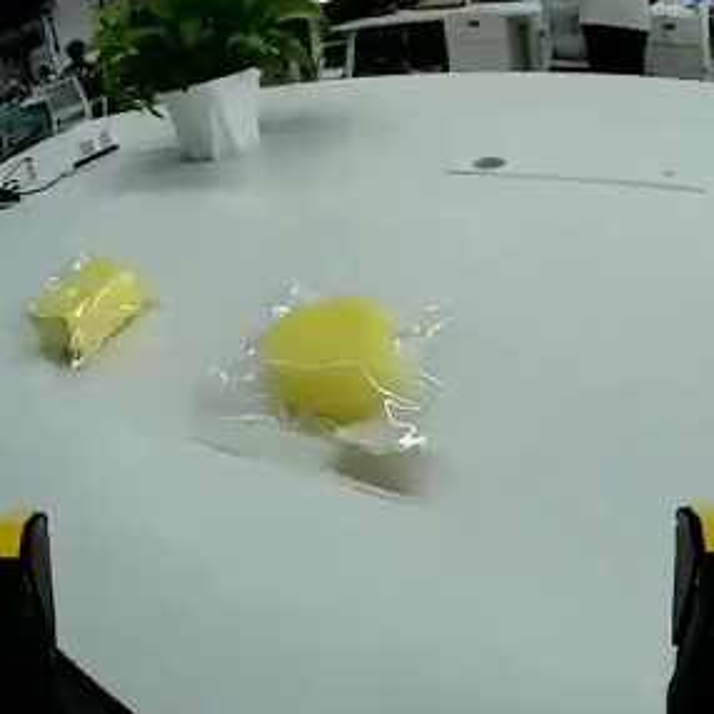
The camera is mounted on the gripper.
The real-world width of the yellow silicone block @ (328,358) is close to 0.078 meters.
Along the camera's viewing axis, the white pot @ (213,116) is 0.758 meters out.
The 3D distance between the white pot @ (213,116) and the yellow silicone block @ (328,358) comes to 0.600 meters.
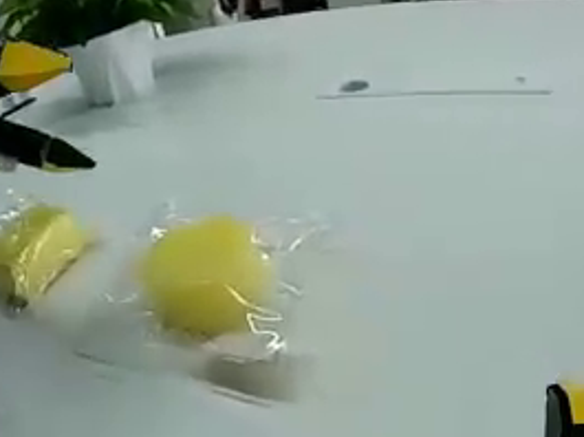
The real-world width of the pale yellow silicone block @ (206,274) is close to 0.081 meters.
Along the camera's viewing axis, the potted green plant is 0.670 meters out.
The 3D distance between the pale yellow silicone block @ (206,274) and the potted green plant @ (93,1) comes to 0.592 meters.
